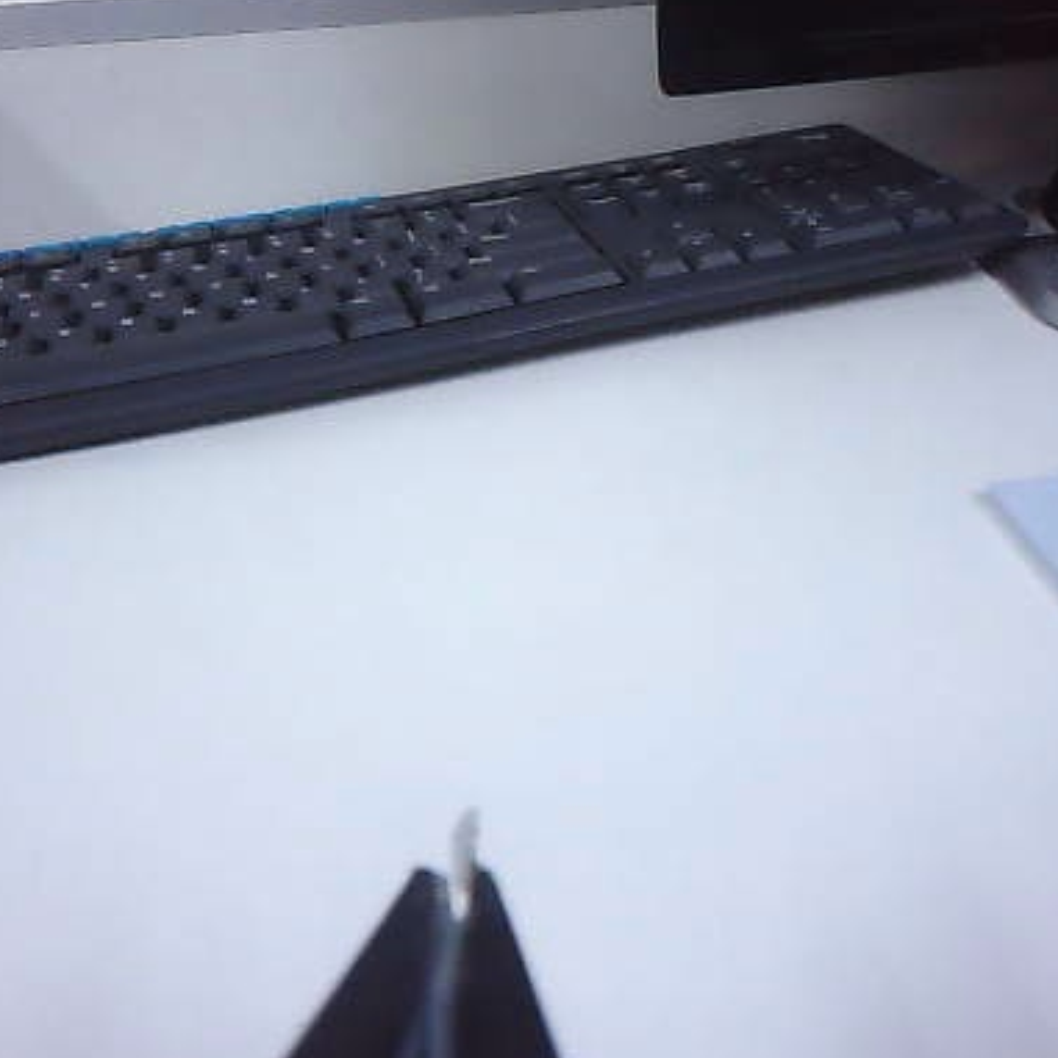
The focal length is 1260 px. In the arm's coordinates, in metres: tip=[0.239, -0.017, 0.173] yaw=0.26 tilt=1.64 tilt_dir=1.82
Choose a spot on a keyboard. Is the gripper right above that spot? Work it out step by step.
Keyboard: pixel (340, 281)
Where the gripper would land: below the picture
Gap right in the picture ~ -0.075 m
Gap up in the picture ~ 0.328 m
Picture right, in the arm's axes = (cos(yaw), sin(yaw)) = (cos(0.26), sin(0.26)) = (0.966, 0.257)
Picture up, in the arm's axes = (-sin(yaw), cos(yaw)) = (-0.257, 0.966)
Move = gap right * picture right + gap up * picture up = -0.075 * (0.966, 0.257) + 0.328 * (-0.257, 0.966) = (-0.157, 0.298) m
New position = tip + move = (0.239, -0.017) + (-0.157, 0.298) = (0.082, 0.281) m
Length of the move = sqrt((-0.157)**2 + 0.298**2) = 0.337 m
Lined up (within 0.02 m)? 0.337 >= 0.02, so no
